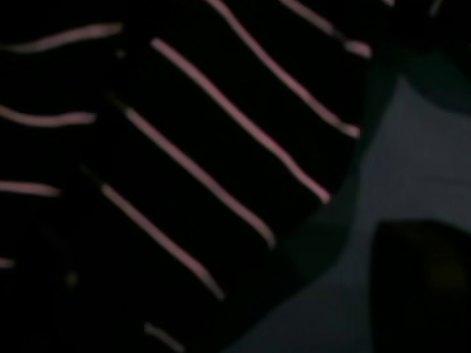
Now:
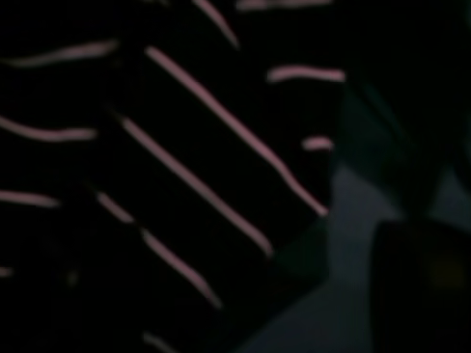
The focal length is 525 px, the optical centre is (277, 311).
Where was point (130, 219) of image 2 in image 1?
[133, 210]
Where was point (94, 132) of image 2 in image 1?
[92, 116]
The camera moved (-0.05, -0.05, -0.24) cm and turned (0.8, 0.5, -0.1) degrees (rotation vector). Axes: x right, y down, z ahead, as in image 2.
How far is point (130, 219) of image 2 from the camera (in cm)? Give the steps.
In image 1: (133, 210)
Lens distortion: small
Corrected for the turn = (133, 210) rotated by (-0.8, -0.5, 0.1) degrees = (129, 217)
Shift in y = 217 - 219 = -2 px, too small to triangulate
Depth: about 20.4 cm
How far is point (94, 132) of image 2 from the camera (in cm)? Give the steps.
In image 1: (92, 116)
Lens distortion: small
Corrected for the turn = (92, 116) rotated by (-0.8, -0.5, 0.1) degrees = (88, 123)
Shift in y = 123 - 132 = -9 px, too small to triangulate
Depth: about 20.8 cm
